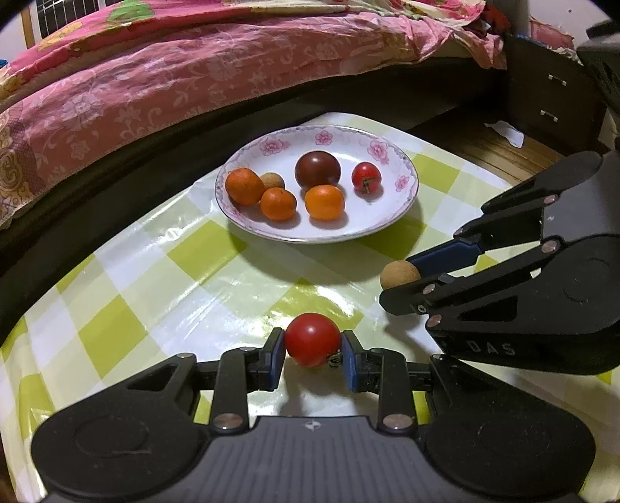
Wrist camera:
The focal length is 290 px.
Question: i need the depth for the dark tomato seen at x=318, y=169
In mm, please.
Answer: 241 millimetres

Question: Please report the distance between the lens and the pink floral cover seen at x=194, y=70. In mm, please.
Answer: 235 millimetres

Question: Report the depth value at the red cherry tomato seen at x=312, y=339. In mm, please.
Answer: 136 millimetres

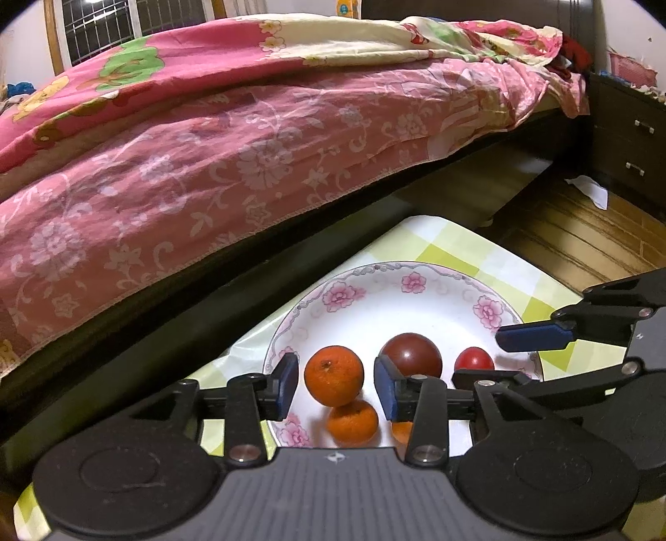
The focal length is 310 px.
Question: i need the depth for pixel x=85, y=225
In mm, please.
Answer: 150 millimetres

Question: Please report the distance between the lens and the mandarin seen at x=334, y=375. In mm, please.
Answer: 146 millimetres

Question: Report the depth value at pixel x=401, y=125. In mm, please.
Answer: 271 millimetres

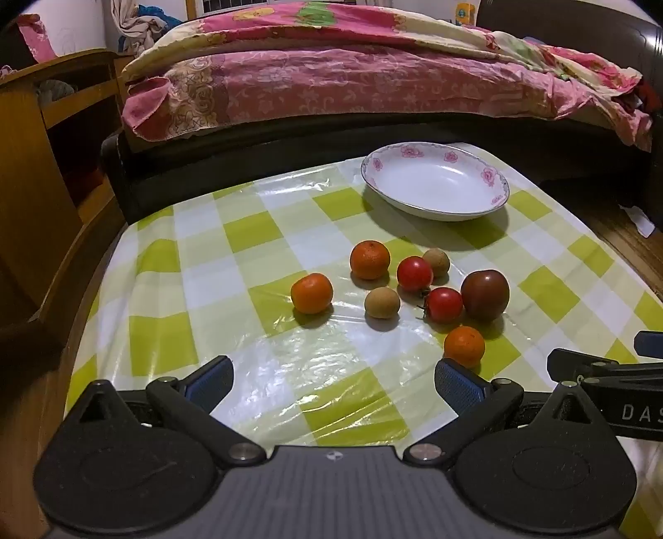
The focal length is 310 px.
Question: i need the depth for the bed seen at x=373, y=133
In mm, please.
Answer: 408 millimetres

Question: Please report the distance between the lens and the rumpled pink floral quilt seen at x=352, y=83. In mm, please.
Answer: 360 millimetres

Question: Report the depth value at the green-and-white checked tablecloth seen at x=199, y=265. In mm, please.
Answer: 286 millimetres

